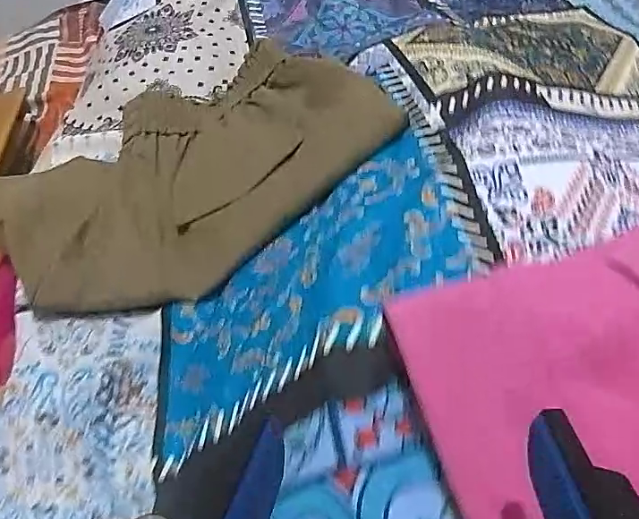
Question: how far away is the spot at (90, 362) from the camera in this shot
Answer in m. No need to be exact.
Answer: About 0.33 m from the camera.

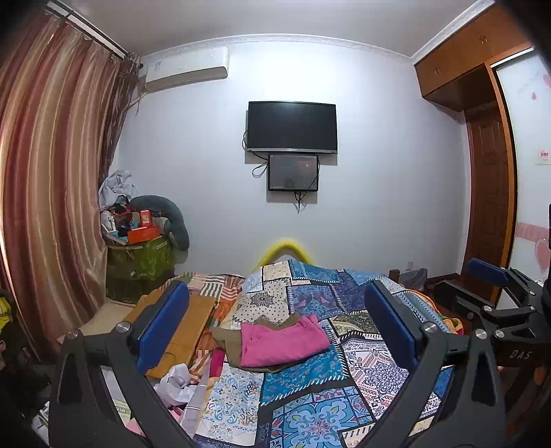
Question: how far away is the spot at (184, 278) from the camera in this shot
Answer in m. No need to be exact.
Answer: About 1.10 m from the camera.

